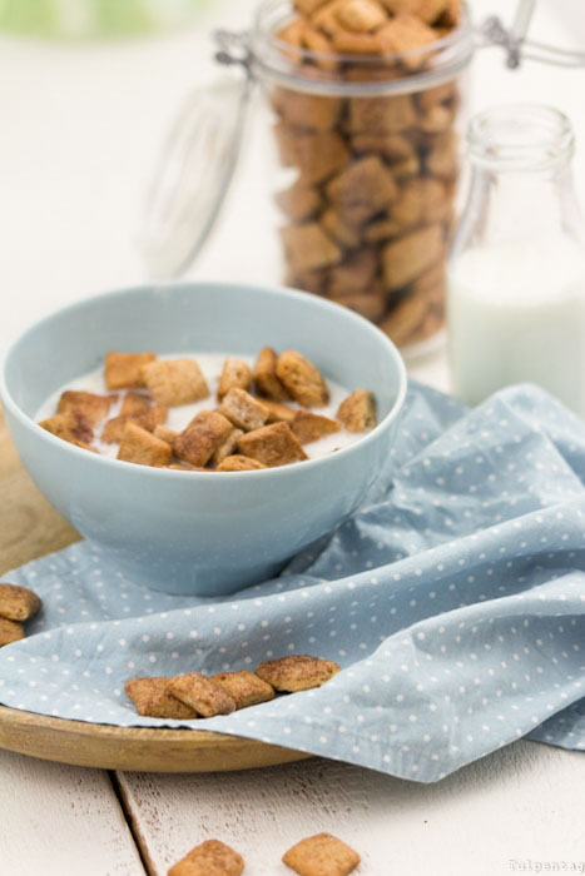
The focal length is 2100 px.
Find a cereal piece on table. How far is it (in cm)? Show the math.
Pixel: (297, 672)
Endpoints: (256, 673), (340, 668)
Size in pixels = sqrt((340 - 256)**2 + (673 - 668)**2) = 84 px
Real size ~ 2.5 cm
Distance from the camera = focal length * real size / size in pixels = 2100 * 2.5 / 84 = 62.5 cm
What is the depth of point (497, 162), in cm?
74.7
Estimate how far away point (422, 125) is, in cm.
78.9
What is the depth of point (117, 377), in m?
0.71
